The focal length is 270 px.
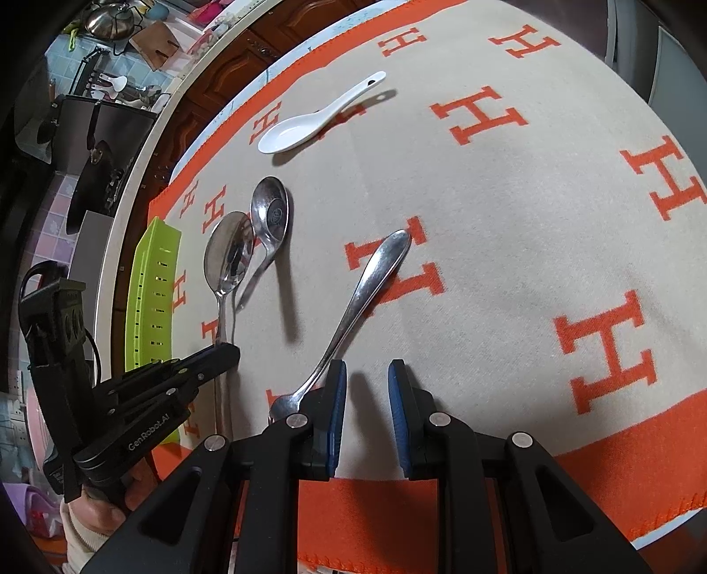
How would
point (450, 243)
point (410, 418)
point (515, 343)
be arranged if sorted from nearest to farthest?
point (410, 418), point (515, 343), point (450, 243)

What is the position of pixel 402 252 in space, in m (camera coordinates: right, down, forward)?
(0.019, -0.026, 0.136)

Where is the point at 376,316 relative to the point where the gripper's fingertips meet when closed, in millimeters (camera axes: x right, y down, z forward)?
(4, -30, 10)

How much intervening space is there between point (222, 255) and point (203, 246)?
0.348 feet

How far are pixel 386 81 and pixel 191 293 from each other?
28.4 centimetres

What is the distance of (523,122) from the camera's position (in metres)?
0.110

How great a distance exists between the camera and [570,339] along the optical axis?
9.0 centimetres

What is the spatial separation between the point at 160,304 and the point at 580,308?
392mm

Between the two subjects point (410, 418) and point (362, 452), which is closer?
point (410, 418)

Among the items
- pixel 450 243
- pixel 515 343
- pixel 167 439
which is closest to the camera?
pixel 515 343

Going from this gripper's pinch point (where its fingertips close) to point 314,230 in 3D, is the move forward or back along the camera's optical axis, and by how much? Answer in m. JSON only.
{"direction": "forward", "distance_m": 0.041}

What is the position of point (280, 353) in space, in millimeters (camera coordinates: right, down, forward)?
(-56, 32, 169)

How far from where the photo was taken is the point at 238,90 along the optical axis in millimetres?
685

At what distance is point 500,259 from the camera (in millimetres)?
112

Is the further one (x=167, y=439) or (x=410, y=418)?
(x=167, y=439)

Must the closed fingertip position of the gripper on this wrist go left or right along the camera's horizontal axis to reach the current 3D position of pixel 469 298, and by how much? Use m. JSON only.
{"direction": "right", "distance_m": 0.046}

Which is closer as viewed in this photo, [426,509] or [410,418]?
[410,418]

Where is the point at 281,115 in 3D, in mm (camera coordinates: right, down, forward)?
(-91, -201, 229)

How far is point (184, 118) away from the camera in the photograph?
62.1 centimetres

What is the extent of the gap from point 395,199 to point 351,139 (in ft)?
0.232

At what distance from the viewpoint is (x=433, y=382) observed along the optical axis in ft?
0.389

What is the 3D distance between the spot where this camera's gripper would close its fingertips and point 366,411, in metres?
0.020

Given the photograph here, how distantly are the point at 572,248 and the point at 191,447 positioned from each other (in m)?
0.366

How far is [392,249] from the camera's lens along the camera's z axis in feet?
0.453

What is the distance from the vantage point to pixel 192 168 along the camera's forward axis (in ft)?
1.137

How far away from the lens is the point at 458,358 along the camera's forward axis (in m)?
0.115

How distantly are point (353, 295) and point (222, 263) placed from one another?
0.372 feet
